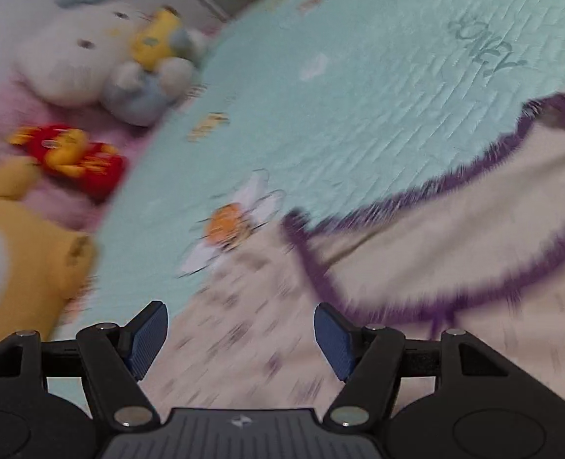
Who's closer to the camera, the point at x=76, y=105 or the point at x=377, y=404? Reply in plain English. I'd say the point at x=377, y=404.
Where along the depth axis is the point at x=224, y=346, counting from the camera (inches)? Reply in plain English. About 11.4 inches from the camera.
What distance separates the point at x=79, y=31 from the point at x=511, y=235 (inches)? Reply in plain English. approx 47.2 inches
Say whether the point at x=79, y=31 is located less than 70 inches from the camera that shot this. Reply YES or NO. YES.
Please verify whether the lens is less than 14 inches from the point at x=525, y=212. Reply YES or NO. YES.
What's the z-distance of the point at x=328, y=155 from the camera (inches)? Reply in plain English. Depth: 13.9 inches.
